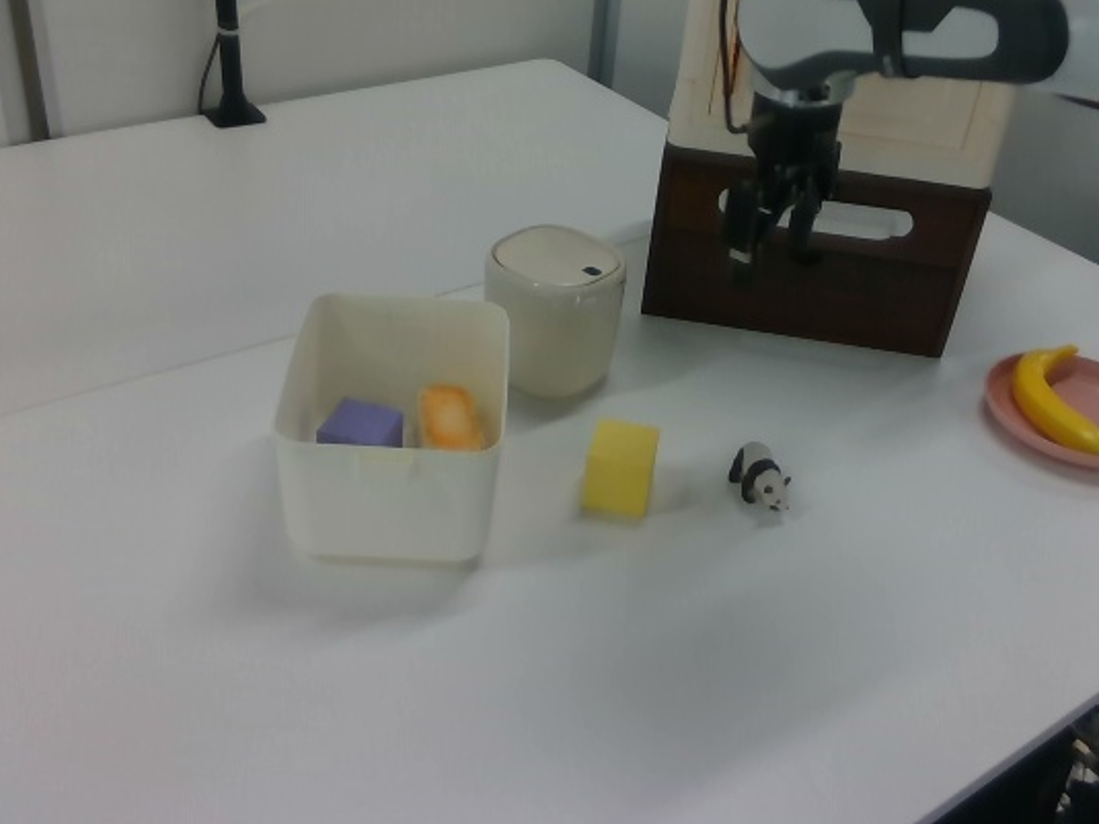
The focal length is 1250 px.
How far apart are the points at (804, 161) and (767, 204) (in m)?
0.054
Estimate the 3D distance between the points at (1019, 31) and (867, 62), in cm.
11.1
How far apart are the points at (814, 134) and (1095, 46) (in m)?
0.328
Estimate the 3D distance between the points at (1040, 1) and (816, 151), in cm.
32.8
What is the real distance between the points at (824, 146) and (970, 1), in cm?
29.7
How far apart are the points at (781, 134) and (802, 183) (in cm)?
7.7
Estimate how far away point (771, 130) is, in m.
1.024
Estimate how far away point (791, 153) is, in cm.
102.6
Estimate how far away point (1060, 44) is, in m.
0.712
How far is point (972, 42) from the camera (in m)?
0.742
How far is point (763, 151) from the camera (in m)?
1.037
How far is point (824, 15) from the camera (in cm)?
81.8
